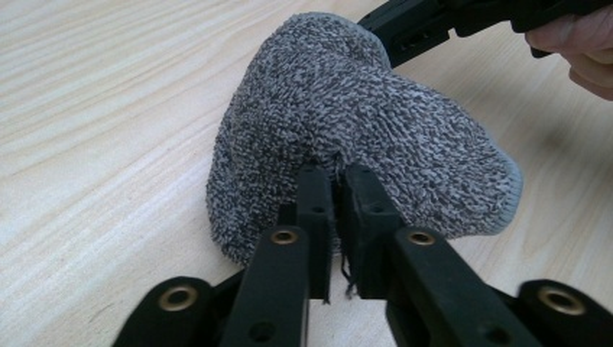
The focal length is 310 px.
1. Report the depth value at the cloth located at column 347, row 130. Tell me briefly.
It's roughly 3.6 inches from the lens.
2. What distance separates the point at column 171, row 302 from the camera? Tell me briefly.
Depth: 2.3 inches.
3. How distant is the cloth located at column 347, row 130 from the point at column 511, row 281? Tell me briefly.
I get 4.9 inches.
